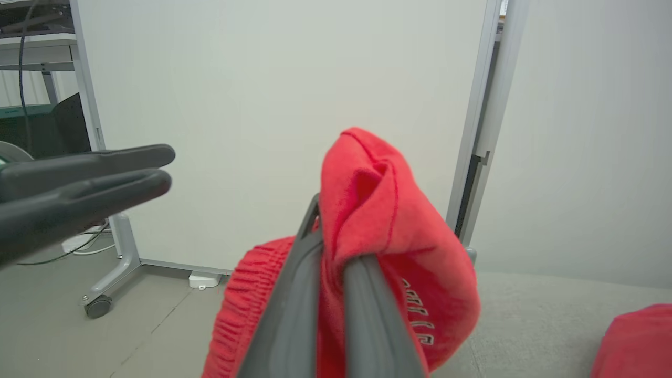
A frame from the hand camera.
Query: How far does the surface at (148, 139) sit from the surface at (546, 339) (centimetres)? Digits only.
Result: 90.6
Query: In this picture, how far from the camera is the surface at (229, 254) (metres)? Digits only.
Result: 0.794
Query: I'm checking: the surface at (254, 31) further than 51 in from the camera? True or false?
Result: false
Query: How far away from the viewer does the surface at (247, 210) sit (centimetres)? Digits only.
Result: 73.2
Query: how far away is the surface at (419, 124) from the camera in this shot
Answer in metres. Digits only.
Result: 0.592
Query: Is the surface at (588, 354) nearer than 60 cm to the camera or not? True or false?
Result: true
